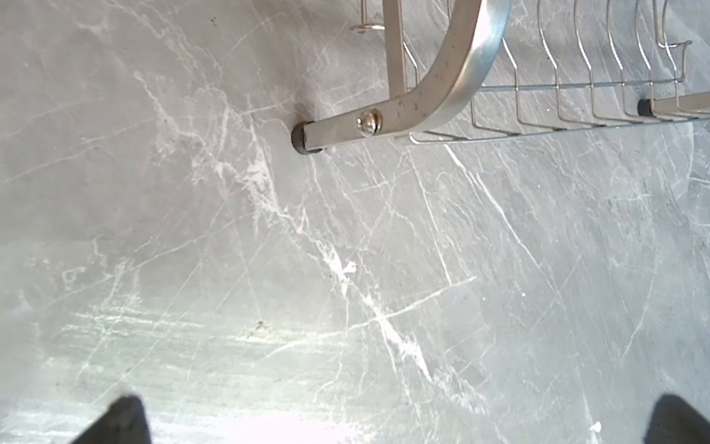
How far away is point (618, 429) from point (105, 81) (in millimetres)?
421

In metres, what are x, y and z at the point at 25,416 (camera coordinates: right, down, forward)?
(-0.125, 0.067, 0.225)

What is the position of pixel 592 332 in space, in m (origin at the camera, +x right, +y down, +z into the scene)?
(0.181, 0.077, 0.391)

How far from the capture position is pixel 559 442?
1.246 ft

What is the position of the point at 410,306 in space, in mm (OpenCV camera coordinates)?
(33, 44, 307)

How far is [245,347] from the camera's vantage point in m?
0.26

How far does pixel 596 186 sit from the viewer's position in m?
0.38

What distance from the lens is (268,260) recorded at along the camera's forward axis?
0.26 meters

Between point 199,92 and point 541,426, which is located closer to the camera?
point 199,92

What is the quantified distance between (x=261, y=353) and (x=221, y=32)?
14.6 cm

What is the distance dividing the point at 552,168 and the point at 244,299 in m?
0.23

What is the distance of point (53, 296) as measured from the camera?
0.733 feet

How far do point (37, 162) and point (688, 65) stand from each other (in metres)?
0.51

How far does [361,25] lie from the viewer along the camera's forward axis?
27.5cm

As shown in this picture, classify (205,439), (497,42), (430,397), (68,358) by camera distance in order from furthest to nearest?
(430,397), (205,439), (68,358), (497,42)

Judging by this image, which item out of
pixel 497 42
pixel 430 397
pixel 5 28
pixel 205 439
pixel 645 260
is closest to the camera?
pixel 497 42

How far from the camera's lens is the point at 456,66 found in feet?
0.47

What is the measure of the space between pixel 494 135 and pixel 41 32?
0.25m

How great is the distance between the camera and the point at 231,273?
256mm

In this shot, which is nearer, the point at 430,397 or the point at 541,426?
the point at 430,397

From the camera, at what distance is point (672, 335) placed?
0.45 m

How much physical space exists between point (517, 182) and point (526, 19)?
108 mm

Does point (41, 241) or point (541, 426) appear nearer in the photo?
point (41, 241)
